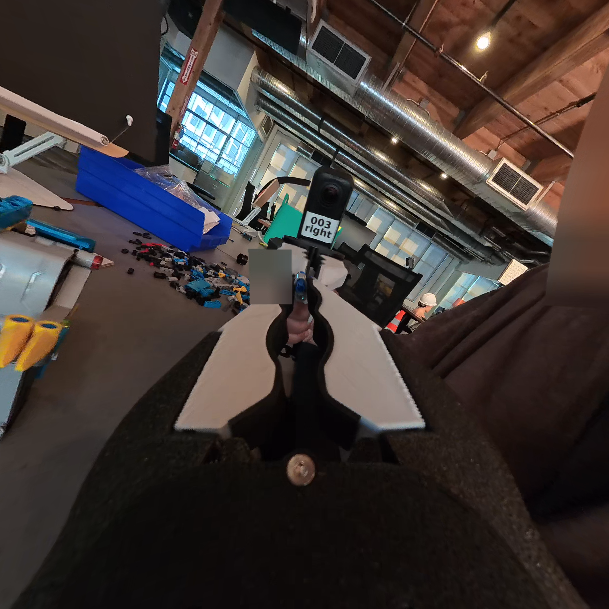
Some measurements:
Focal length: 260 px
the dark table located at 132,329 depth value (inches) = 10.7
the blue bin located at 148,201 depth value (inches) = 21.6
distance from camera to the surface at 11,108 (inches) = 12.3
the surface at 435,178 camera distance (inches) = 191.9
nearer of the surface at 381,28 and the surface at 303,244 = surface at 303,244
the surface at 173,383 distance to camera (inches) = 2.9
